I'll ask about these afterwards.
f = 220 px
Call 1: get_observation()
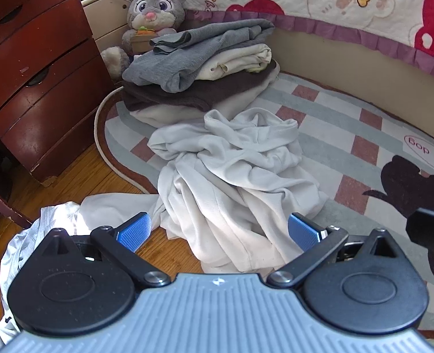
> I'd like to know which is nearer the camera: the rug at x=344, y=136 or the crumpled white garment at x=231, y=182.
the crumpled white garment
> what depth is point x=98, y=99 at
51.9 centimeters
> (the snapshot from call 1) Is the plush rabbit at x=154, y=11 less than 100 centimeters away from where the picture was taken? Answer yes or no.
yes
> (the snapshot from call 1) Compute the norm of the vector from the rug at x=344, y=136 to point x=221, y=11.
56.6 centimeters
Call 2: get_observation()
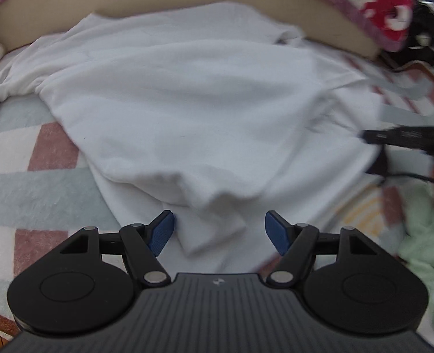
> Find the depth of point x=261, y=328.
4.4 centimeters
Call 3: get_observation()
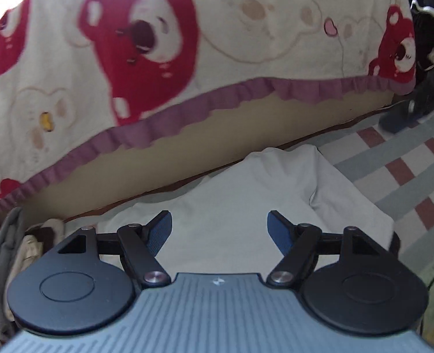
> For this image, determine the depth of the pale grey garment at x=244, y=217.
41.8 centimeters
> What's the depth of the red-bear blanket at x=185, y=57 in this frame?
30.2 centimeters
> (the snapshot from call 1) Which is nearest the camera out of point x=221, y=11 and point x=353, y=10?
point x=353, y=10
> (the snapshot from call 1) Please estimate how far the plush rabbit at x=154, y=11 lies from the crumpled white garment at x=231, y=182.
67.1 centimeters
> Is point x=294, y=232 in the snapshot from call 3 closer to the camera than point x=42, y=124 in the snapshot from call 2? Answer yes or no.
yes
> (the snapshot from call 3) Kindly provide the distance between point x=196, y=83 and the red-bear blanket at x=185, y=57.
4.8 centimeters
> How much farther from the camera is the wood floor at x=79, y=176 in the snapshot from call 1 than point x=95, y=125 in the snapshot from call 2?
30.1 centimeters
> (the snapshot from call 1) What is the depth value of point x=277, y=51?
59.7 centimeters
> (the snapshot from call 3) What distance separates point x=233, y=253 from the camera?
37.6 centimeters
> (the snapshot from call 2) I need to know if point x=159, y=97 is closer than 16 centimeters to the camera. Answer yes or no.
no
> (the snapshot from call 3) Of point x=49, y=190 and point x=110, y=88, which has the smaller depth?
point x=110, y=88
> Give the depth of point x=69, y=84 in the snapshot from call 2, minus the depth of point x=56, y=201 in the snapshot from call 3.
-29.3 centimeters
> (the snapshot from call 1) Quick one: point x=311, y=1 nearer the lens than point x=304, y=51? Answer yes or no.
yes
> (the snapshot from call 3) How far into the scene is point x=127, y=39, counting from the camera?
25.5 centimeters
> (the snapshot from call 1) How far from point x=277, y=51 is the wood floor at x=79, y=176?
70.0 centimeters
